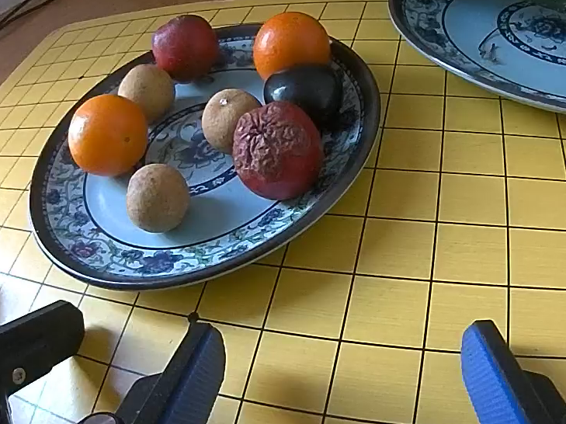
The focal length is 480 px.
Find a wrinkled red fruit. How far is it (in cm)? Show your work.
Pixel: (276, 146)
Edges: (259, 107), (295, 196)
Span in the image = √((295 - 259)² + (196 - 107)²) = 96 px
True span ≈ 3.1 cm
Distance from the camera = focal length · true span / span in the image = 480 · 3.1 / 96 = 15.5 cm
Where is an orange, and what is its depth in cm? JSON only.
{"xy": [109, 125], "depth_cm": 16.3}
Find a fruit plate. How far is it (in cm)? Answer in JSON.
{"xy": [78, 216], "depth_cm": 16.7}
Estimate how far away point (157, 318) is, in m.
0.14
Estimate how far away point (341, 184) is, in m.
0.15
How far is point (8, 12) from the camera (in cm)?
40.6
